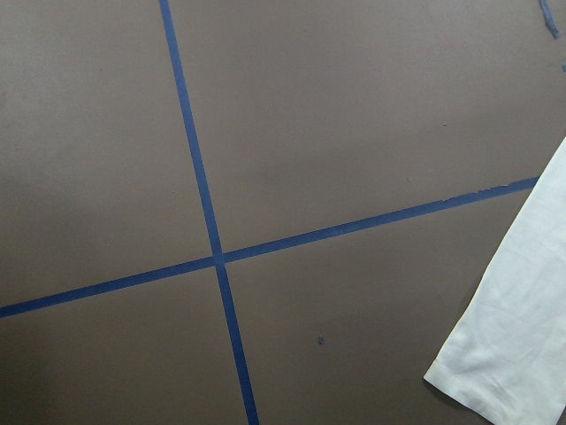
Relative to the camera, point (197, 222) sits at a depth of 418 mm.
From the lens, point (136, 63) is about 446 mm away.
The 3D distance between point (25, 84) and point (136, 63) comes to 124 mm.
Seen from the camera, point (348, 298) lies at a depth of 402 mm.
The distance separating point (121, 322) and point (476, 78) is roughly 441 mm.
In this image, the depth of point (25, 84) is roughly 445 mm.
